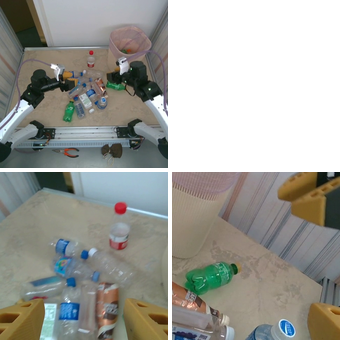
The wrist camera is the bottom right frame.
How far are you from the small green bottle @ (209, 277)? Measure from the fingertips. I need it in m. Reply in plain English.
The small green bottle @ (209, 277) sits 0.376 m from the gripper's fingertips.

Check: the beige bin @ (173, 206) lies to the left of the end effector?
Yes.

If the hand keeps moving straight where it points, how far until the fingertips are level with the beige bin @ (173, 206)? I need it in m. Reply in plain English.
The beige bin @ (173, 206) lies ahead of the gripper tips, along the gripper axis, by 0.367 m.

